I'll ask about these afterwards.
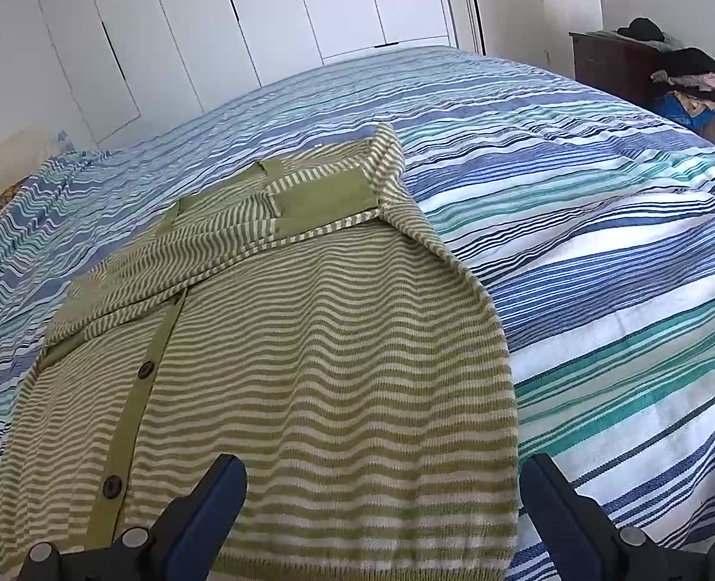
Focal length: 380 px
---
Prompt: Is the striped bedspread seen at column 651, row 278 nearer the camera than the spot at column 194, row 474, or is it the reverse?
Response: the spot at column 194, row 474

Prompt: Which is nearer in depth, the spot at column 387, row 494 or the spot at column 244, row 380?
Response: the spot at column 387, row 494

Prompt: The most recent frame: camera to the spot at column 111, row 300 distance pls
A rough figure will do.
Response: 34 cm

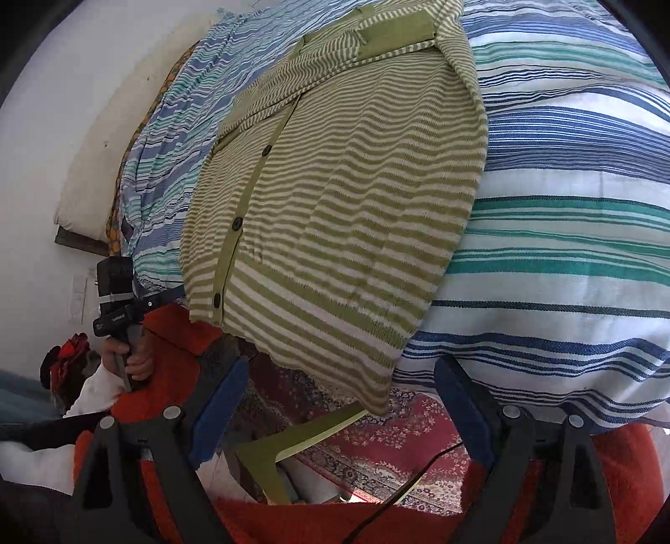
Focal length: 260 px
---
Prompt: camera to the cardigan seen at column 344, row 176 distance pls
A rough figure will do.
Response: 15 cm

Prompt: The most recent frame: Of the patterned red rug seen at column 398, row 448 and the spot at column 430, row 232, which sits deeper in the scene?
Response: the patterned red rug seen at column 398, row 448

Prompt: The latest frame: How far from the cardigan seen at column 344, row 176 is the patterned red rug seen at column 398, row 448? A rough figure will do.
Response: 65 cm

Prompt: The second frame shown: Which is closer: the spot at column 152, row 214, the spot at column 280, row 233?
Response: the spot at column 280, row 233

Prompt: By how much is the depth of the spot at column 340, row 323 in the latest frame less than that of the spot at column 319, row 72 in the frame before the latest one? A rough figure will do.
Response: 114 cm

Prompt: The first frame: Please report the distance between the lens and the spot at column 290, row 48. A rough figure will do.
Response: 191 cm

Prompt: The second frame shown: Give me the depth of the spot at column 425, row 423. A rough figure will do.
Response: 53 cm

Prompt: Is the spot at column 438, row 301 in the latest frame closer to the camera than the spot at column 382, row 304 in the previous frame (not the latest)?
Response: yep

